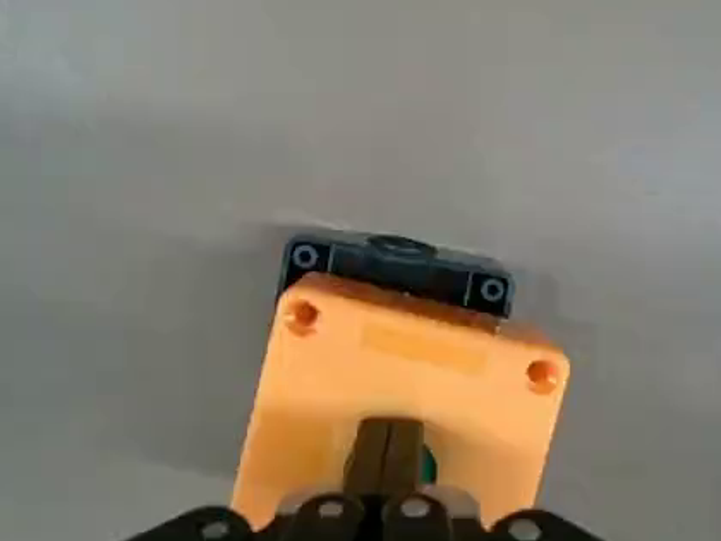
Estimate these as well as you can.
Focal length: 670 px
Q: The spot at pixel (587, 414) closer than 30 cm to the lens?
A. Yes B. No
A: A
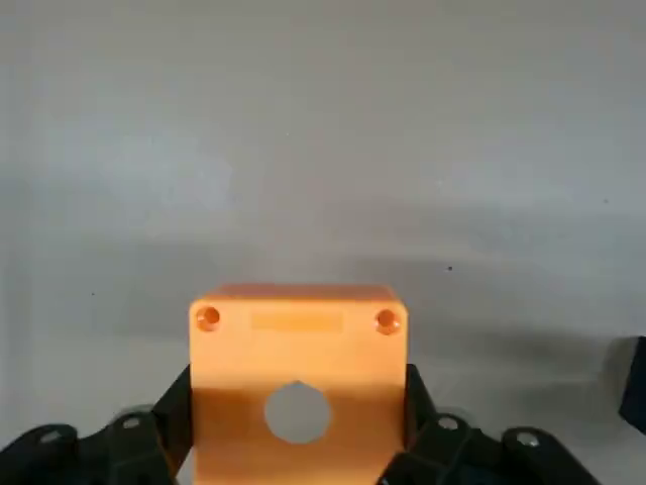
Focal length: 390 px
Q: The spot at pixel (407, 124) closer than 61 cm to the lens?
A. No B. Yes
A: B
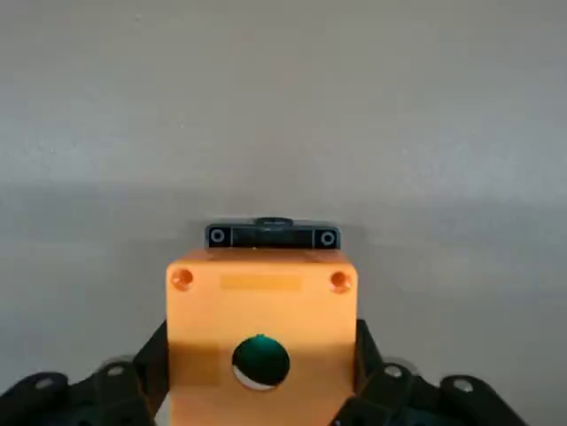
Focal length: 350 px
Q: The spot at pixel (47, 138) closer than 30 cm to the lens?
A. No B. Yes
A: B
